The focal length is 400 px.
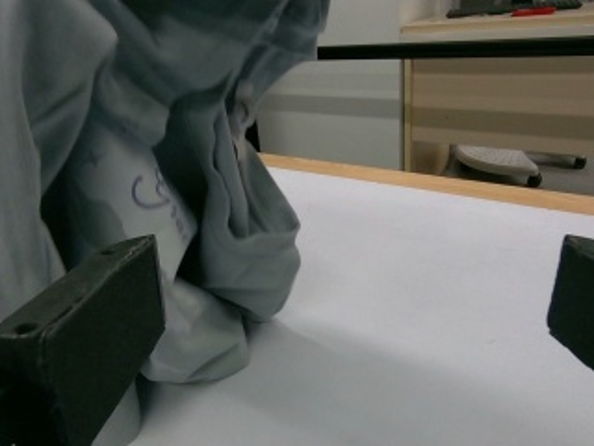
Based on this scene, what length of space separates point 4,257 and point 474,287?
12.08 inches

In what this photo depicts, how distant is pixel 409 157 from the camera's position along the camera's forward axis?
1609mm

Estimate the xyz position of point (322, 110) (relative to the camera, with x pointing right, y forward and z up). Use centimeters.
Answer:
(10.7, 169.9, 47.4)

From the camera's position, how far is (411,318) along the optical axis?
0.299 metres

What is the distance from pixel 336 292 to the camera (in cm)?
33.8

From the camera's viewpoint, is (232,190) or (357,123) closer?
(232,190)

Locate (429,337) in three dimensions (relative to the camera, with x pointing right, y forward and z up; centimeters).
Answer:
(9.4, 28.1, -8.1)

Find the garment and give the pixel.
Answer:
(156, 168)

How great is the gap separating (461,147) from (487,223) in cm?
170.7

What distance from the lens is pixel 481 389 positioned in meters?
0.238

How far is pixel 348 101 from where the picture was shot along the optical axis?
1.622 m

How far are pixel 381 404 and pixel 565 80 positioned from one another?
4.496 ft

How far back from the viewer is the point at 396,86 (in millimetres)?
1492

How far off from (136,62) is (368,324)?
228 mm

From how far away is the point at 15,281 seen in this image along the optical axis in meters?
0.158

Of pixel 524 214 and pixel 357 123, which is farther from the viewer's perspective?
pixel 357 123

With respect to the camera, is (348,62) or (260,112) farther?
(260,112)

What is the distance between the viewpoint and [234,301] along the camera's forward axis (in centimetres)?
27.1
